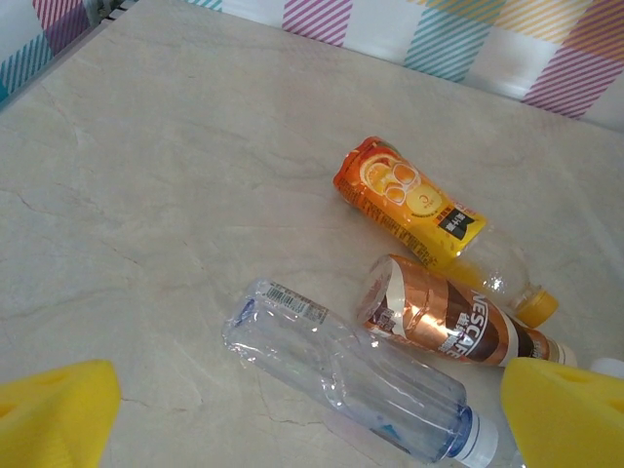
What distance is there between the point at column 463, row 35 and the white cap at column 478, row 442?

46.8 centimetres.

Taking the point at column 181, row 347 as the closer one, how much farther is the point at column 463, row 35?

21.3 centimetres.

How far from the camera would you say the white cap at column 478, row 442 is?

22.8 centimetres.

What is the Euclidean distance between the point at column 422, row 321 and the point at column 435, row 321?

0.8 centimetres.

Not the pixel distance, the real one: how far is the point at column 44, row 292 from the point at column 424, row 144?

39.5 centimetres.

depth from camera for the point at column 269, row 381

26.8 centimetres.

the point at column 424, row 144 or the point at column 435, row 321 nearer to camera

The point at column 435, row 321.

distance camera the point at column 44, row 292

27.8 centimetres.

